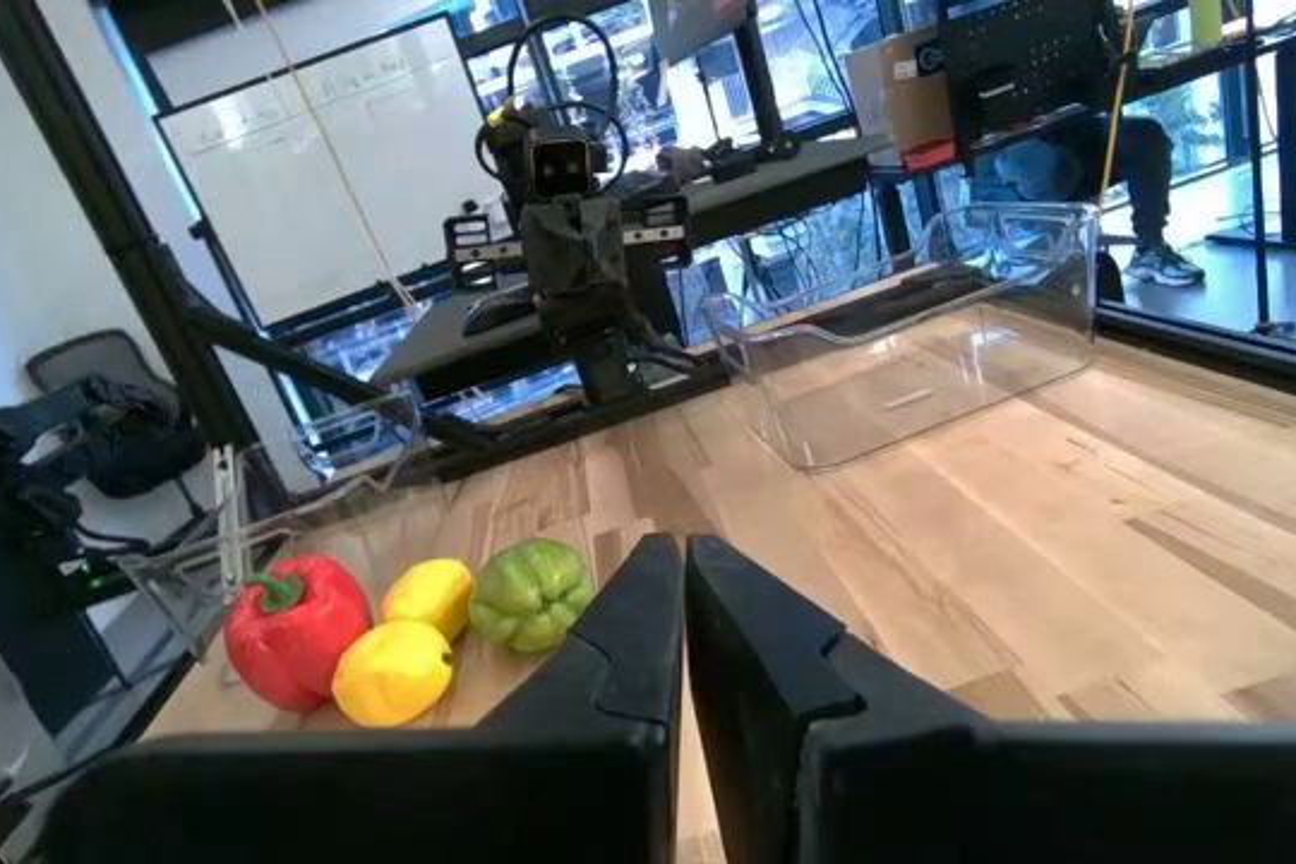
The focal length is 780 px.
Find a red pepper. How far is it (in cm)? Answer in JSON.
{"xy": [298, 622], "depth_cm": 43.4}
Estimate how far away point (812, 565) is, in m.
0.437
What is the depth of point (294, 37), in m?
3.062
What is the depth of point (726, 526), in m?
0.509
